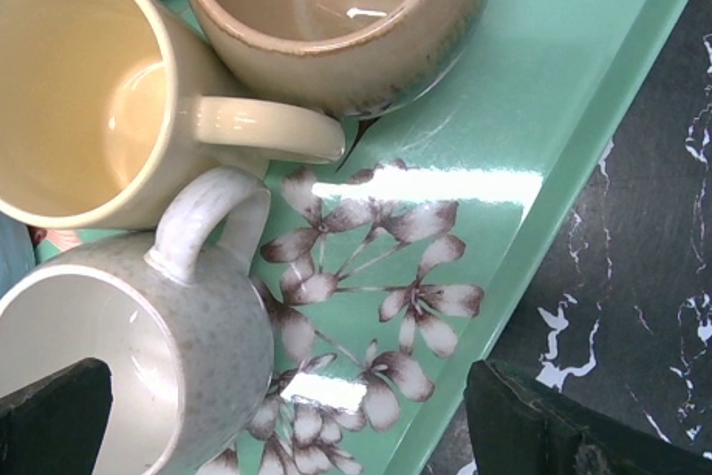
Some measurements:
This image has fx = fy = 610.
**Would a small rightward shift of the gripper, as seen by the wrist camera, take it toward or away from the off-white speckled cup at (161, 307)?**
away from

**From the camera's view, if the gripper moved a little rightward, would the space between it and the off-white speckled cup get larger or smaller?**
larger

